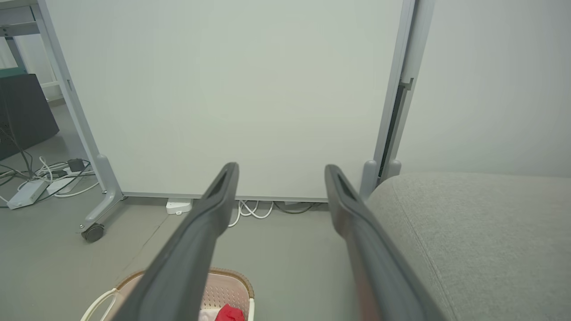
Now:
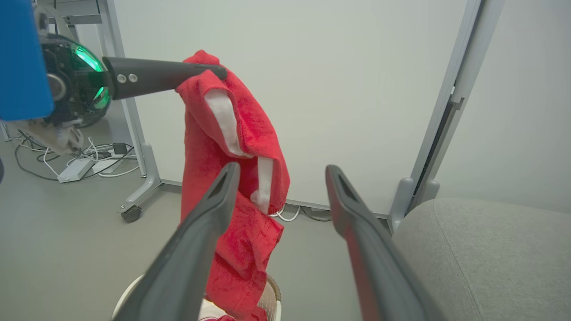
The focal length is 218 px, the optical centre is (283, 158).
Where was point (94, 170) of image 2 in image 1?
[49, 191]
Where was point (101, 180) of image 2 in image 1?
[57, 201]
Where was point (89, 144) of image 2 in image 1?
[41, 164]
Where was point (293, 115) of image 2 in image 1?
[253, 109]
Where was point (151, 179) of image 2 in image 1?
[112, 194]
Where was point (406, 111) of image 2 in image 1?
[361, 96]
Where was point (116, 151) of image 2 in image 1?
[72, 169]
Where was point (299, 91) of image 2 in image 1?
[255, 84]
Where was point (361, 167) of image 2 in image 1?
[326, 155]
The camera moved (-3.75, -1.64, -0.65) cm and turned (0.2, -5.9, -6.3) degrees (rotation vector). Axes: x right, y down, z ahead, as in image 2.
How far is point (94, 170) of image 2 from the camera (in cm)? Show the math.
Same point in image 1: (49, 191)
Lens distortion: too large to triangulate
Depth by eye ≈ 106.8 cm
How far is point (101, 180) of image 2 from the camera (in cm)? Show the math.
Same point in image 1: (57, 201)
Lens distortion: too large to triangulate
Depth by eye ≈ 101.4 cm
